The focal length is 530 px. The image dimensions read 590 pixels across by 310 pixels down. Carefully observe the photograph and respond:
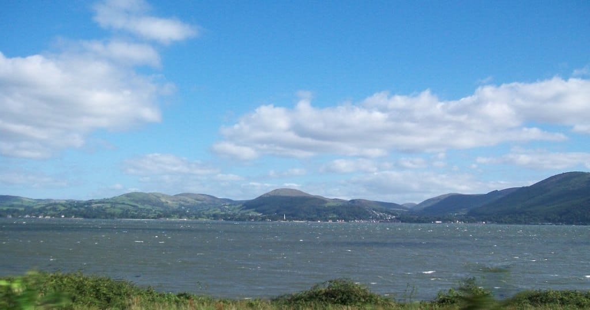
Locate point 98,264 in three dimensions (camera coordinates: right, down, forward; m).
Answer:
(-22.93, 12.79, 61.28)

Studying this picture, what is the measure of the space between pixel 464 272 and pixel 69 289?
44046mm

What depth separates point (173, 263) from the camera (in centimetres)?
6356

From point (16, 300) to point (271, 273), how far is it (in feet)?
165

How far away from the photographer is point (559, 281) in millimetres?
51500

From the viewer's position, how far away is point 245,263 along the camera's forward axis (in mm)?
64188

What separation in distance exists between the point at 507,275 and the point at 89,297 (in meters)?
19.8

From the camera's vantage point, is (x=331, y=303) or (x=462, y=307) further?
(x=331, y=303)

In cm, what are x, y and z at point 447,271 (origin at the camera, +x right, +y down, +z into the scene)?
(1674, 1282, 5778)

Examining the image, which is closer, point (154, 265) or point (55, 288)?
point (55, 288)

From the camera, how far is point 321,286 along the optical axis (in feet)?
138

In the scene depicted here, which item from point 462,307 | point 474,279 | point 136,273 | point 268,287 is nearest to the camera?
point 462,307

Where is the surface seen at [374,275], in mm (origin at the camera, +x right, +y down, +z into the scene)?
(8093, 12271, 53719)

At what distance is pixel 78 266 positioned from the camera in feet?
194

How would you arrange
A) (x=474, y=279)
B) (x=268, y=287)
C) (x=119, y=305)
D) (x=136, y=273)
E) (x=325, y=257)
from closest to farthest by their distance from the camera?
(x=474, y=279), (x=119, y=305), (x=268, y=287), (x=136, y=273), (x=325, y=257)

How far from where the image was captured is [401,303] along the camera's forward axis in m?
23.0

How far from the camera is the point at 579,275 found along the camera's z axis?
187ft

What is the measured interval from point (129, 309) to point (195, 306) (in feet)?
5.44

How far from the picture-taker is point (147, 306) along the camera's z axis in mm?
13422

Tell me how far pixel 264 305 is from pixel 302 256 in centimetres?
5740

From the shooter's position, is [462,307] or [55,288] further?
[55,288]

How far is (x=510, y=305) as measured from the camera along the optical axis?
5.21 m

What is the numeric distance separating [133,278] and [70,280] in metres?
27.4
